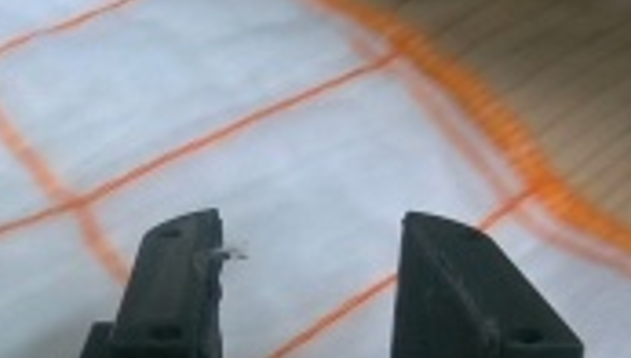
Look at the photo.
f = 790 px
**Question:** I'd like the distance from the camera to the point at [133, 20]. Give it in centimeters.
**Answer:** Approximately 18.1 cm.

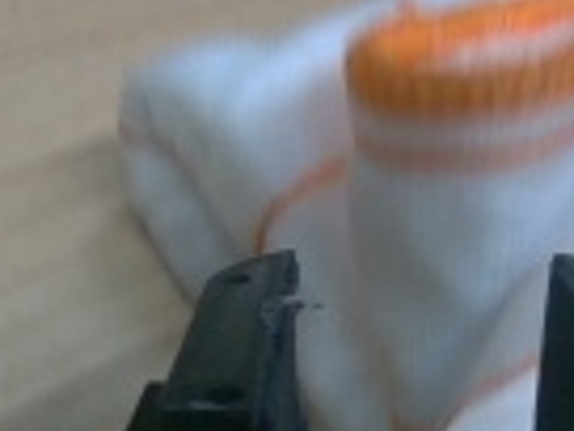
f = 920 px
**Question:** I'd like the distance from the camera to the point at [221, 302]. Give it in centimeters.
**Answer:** Approximately 8.8 cm.

